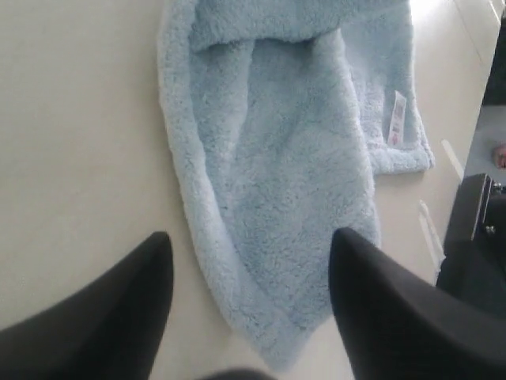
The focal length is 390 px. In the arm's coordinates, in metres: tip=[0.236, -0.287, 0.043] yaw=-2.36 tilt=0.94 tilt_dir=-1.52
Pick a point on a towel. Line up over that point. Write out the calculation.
Towel: pixel (277, 126)
Spot straight below the gripper: (162, 279)
Error right in the picture ≈ 0.067 m
Error up in the picture ≈ 0.086 m
Picture right, in the arm's axes = (cos(yaw), sin(yaw)) = (cos(-2.36), sin(-2.36)) = (-0.710, -0.704)
Picture up, in the arm's axes = (-sin(yaw), cos(yaw)) = (0.704, -0.710)
Move = error right × picture right + error up × picture up = 0.067 × (-0.710, -0.704) + 0.086 × (0.704, -0.710) = (0.013, -0.108) m
Goal = tip + move = (0.236, -0.287) + (0.013, -0.108) = (0.249, -0.395) m
Length of the move = √(0.013² + (-0.108)²) = 0.109 m
Lined up to begin with (within 0.02 m)? 0.109 ≥ 0.02, so no
